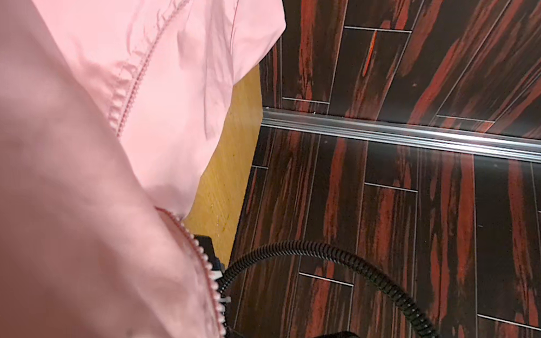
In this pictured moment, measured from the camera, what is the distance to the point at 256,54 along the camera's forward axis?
467 millimetres

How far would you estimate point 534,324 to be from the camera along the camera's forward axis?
2.520 ft

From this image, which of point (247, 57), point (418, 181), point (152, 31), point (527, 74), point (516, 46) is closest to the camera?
point (152, 31)

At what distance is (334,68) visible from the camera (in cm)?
80.3

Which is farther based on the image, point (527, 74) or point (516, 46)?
point (527, 74)

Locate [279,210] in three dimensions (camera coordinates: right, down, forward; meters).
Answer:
(0.014, 0.093, 0.870)

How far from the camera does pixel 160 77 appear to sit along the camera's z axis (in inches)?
8.40

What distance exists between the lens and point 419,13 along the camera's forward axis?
0.661 m

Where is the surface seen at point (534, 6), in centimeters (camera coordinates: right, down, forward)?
(37.0, -21.9, 62.5)

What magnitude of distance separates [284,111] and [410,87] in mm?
278

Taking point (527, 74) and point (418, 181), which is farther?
point (418, 181)

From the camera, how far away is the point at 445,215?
0.862 metres

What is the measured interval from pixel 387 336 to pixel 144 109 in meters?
0.713

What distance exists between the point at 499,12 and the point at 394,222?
402 millimetres

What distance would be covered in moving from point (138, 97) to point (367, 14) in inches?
22.57

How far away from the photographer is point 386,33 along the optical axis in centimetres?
70.5

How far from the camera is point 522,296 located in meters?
0.790

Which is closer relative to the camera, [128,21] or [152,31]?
[128,21]

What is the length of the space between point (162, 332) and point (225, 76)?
0.317 m

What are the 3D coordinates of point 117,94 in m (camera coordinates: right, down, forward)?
(-0.076, -0.034, 0.171)

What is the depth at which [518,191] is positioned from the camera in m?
0.887

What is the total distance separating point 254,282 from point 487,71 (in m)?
0.576

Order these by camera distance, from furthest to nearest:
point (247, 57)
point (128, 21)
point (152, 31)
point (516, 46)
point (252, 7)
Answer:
point (516, 46) → point (247, 57) → point (252, 7) → point (152, 31) → point (128, 21)
